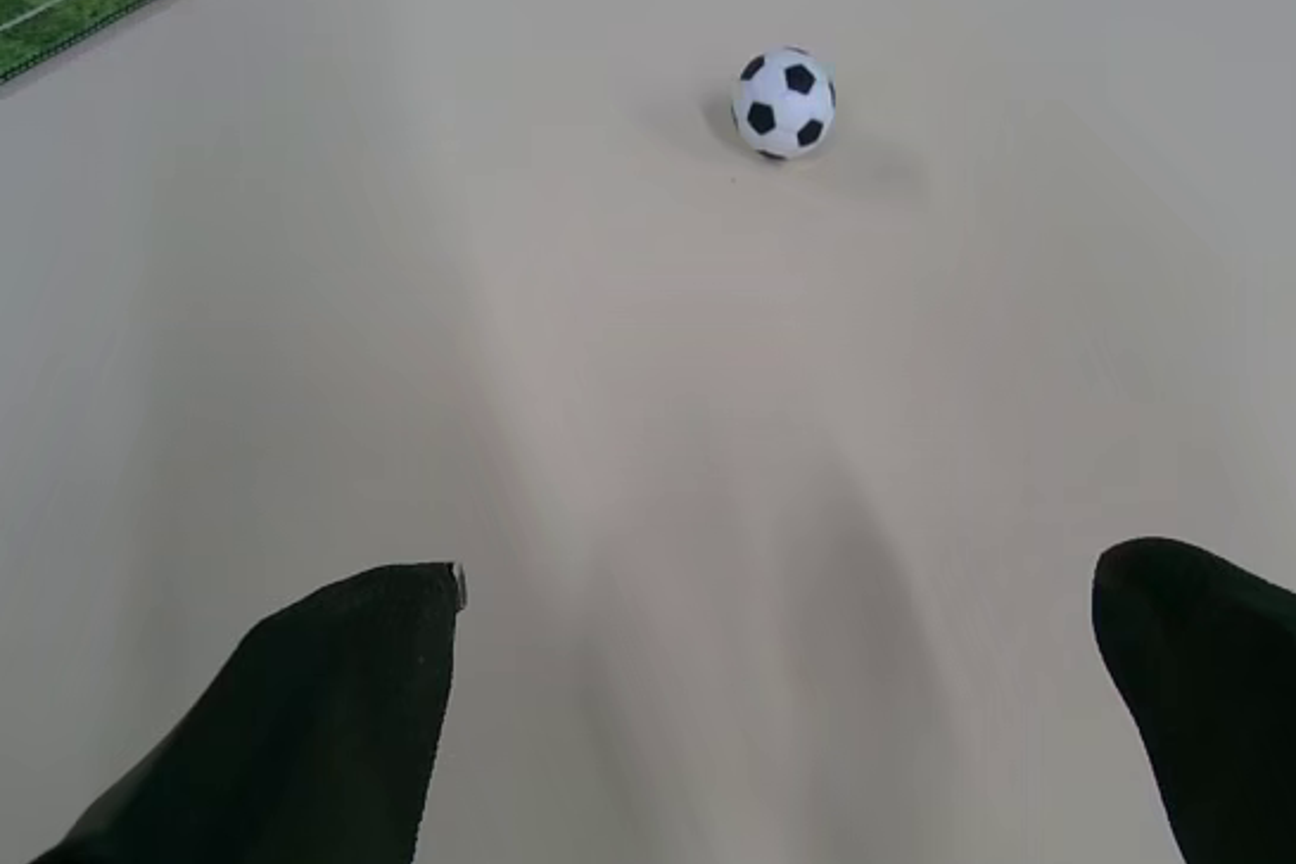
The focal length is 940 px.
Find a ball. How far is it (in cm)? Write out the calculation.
Position in the image: (784, 91)
Edge pixels: (734, 104), (834, 104)
Apparent size = 834 - 734 = 100 px
True size ~ 2.1 cm
Distance from the camera = focal length * true size / apparent size = 940 * 2.1 / 100 = 19.7 cm
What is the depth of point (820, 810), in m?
0.13
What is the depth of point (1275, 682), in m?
0.07
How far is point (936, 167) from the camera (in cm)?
20.6
